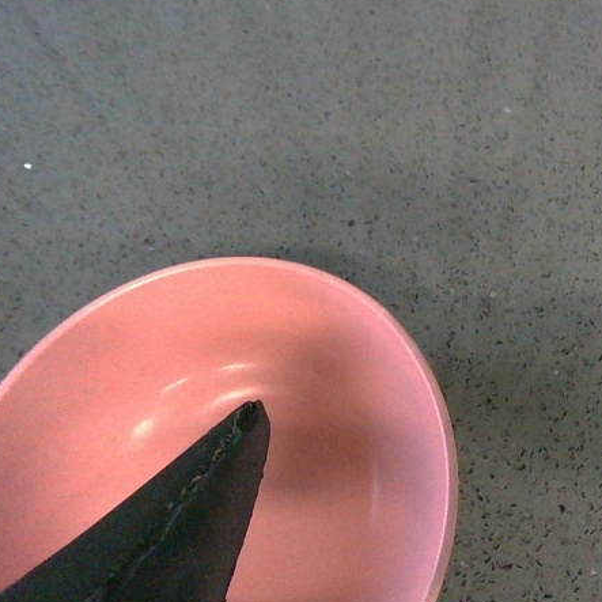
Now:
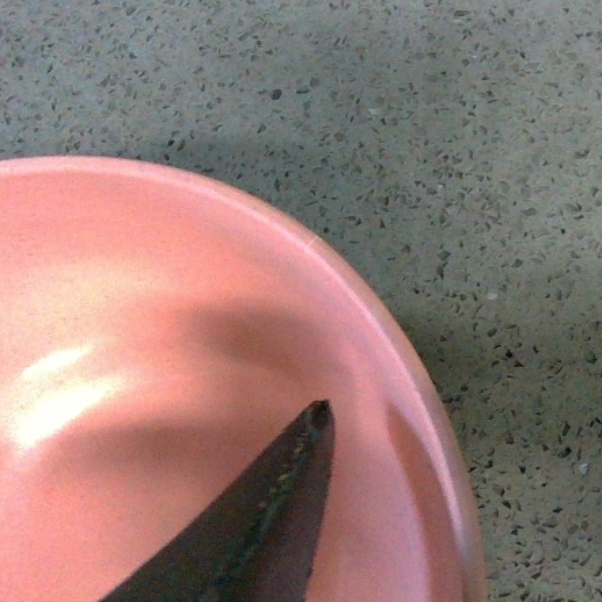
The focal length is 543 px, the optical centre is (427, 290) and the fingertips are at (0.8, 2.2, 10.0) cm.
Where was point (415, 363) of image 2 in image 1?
[432, 380]
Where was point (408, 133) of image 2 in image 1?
[434, 254]
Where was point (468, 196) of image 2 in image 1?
[469, 297]
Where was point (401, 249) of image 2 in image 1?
[424, 327]
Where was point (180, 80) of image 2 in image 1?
[290, 210]
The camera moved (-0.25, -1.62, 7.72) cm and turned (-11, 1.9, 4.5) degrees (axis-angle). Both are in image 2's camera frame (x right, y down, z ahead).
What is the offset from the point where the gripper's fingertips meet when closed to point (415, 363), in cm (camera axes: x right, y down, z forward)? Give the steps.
In image 1: (432, 380)
Lens distortion: small
Corrected for the turn = (432, 380) rotated by (11, -1.9, -4.5) degrees = (417, 275)
Parallax in y = 275 − 363 = -88 px
Pixels from centre = 275 − 290 = -15 px
Depth = (focal length × move down − pixels from centre × move ahead) / parallax = (543 × (-1.62) − (-15) × 7.72) / (-88) = (-879.66 − (-115.8)) / (-88) = -763.86 / (-88) = 8.7 cm
Right of the camera = (x − centre x) × depth / focal length = (415 − 427) × 8.7 / 543 = -0.2 cm
Down from the camera = (y − centre y) × depth / focal length = (363 − 290) × 8.7 / 543 = 1.2 cm
Offset = (right, down, depth) − fingertips = (-0.2, 1.2, 8.7) − (0.8, 2.2, 10.0) = (-1.0, -1.0, -1.3) cm
Between the fingers? maybe
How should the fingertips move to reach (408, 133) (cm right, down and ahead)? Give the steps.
In image 1: (434, 254)
Lens distortion: small
Corrected for the turn = (434, 254) rotated by (11, -1.9, -4.5) degrees = (409, 147)
Parallax in y = 147 − 133 = 14 px
Pixels from centre = 147 − 290 = -143 px
Depth = (focal length × move down − pixels from centre × move ahead) / parallax = (543 × (-1.62) − (-143) × 7.72) / 14 = (-879.66 − (-1103.96)) / 14 = 224.3 / 14 = 16.0 cm
Right of the camera = (x − centre x) × depth / focal length = (408 − 427) × 16.0 / 543 = -0.6 cm
Down from the camera = (y − centre y) × depth / focal length = (133 − 290) × 16.0 / 543 = -4.6 cm
Offset = (right, down, depth) − fingertips = (-0.6, -4.6, 16.0) − (0.8, 2.2, 10.0) = (-1.4, -6.8, 6.0) cm
Between the fingers? no
